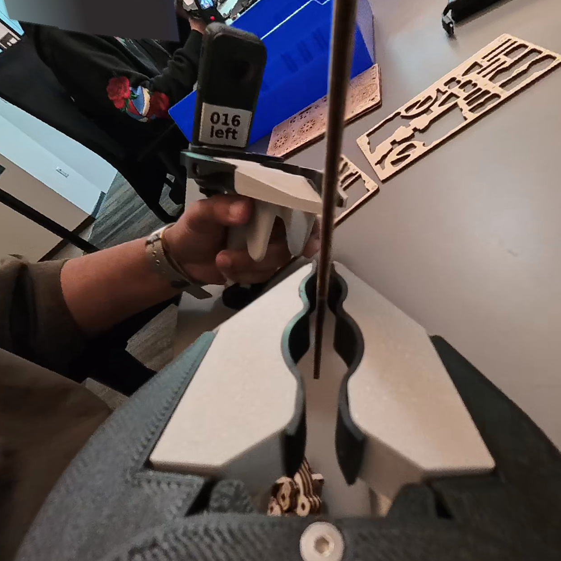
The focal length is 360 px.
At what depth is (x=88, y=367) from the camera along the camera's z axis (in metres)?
0.420

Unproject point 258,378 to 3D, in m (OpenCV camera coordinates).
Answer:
(-0.004, 0.022, 0.081)

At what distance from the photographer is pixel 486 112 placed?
288 mm

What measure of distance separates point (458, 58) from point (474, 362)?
0.329 m

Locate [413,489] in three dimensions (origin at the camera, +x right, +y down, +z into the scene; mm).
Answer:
(22, 35, 56)

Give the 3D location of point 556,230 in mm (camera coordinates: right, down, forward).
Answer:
(165, -29, 197)

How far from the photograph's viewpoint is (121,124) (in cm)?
116.0

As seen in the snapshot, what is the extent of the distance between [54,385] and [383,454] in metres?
0.355

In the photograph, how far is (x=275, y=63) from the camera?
1.522 feet

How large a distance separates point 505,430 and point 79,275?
38.5 cm

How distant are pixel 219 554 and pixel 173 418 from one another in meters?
0.030

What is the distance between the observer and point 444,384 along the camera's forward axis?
7.5 centimetres

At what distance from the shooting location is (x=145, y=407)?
0.253 feet

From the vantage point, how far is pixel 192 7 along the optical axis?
3.862 ft

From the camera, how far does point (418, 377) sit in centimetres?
7.7

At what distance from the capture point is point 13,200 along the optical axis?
90.0cm
